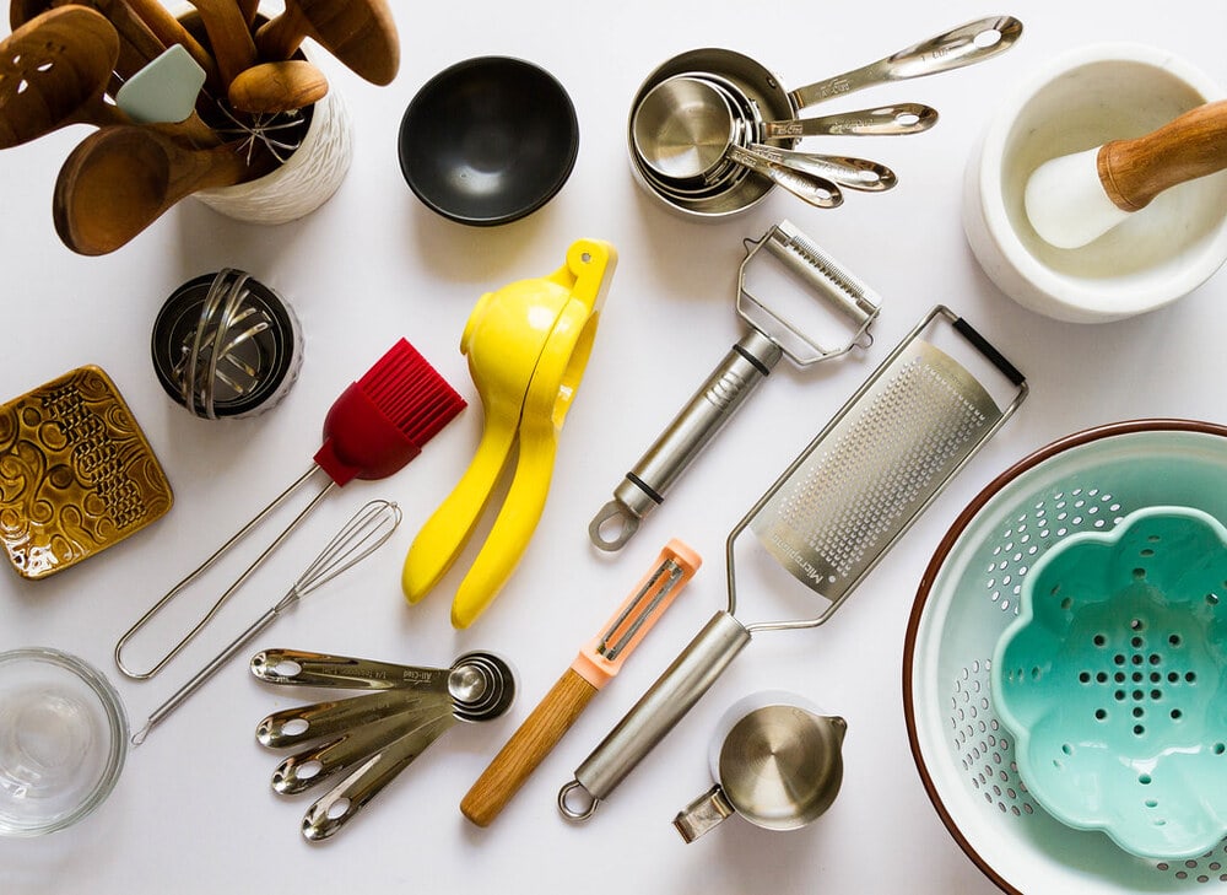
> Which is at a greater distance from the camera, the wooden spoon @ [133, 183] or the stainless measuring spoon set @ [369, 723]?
stainless measuring spoon set
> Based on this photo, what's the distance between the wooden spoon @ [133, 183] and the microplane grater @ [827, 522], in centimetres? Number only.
35.6
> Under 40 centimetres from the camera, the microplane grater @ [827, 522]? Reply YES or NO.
NO
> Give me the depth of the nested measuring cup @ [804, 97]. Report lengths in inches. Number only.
30.0
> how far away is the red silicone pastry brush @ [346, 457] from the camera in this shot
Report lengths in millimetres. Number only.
804
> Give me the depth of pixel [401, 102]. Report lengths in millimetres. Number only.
811
